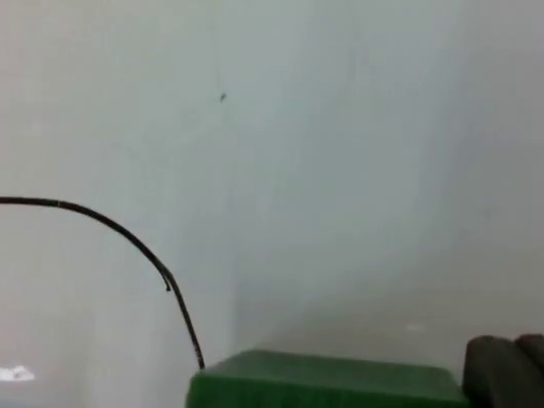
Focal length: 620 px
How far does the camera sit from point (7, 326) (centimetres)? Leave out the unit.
17.2
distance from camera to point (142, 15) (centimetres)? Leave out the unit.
17.9
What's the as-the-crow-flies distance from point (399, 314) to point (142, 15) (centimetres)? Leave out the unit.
10.9
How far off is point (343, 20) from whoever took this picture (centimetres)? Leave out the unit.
16.7
